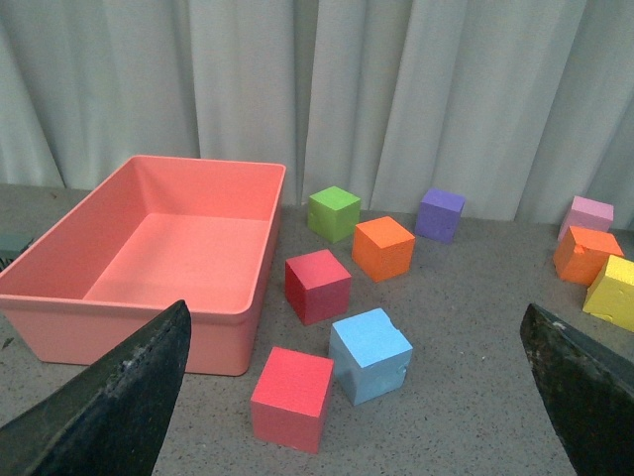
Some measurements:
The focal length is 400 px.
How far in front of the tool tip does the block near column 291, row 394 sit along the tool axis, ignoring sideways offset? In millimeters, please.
143
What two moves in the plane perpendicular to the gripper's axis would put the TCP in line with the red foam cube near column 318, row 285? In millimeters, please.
left 8, down 196
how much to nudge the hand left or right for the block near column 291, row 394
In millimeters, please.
left 31
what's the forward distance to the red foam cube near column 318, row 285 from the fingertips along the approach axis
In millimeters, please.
284
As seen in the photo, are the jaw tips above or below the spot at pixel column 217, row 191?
below
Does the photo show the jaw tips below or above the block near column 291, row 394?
above
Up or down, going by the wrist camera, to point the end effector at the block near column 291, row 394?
down
